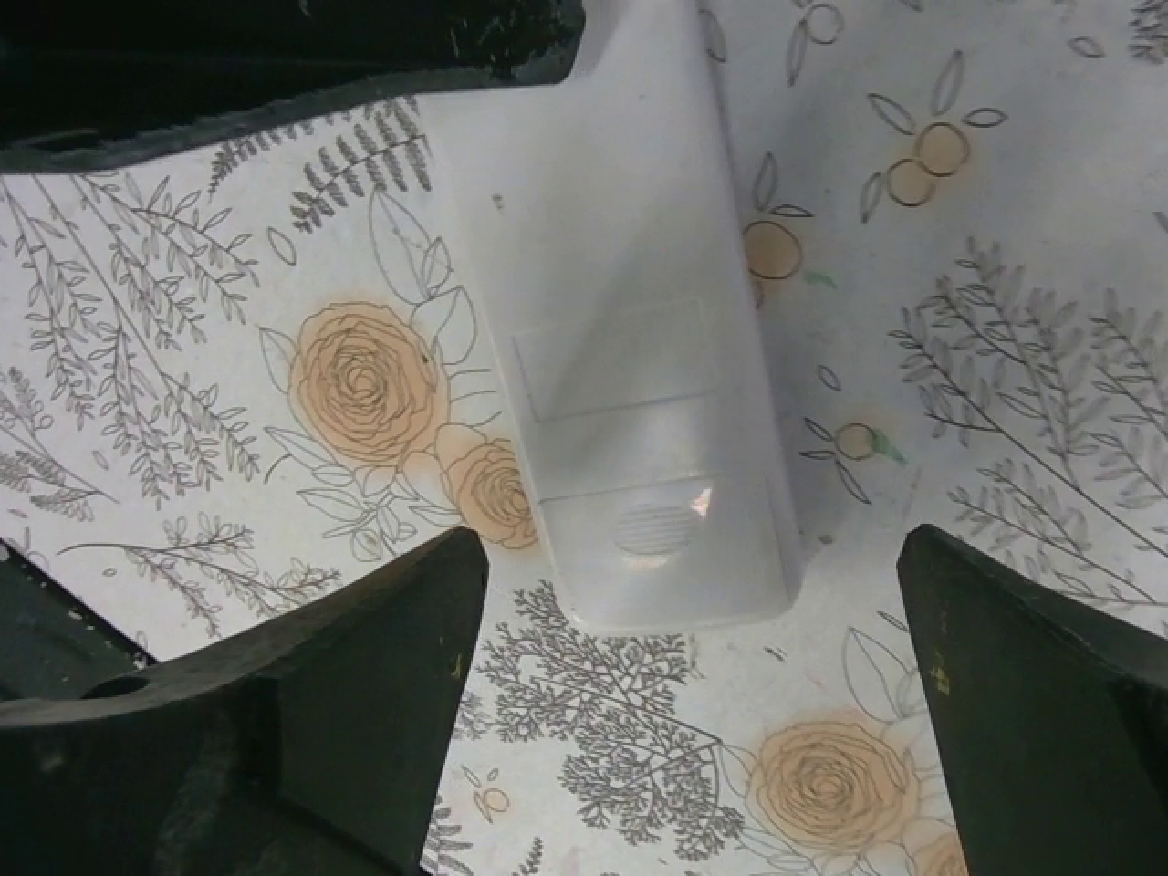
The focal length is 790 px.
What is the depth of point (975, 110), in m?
0.143
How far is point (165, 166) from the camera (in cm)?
17.7
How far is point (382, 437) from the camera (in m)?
0.187
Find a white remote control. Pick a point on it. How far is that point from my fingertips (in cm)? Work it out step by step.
Where the fingertips would meet: at (691, 544), depth: about 14.9 cm
White remote control: at (583, 163), depth: about 14.2 cm
Forward = object depth - fingertip depth = 14.2 - 14.9 = -0.7 cm
Right of the fingertips: about -2.0 cm
Down from the fingertips: about -7.0 cm
Straight-line distance = sqrt(forward^2 + right^2 + down^2) = sqrt((-0.7)^2 + (-2.0)^2 + (-7.0)^2) = 7.3 cm
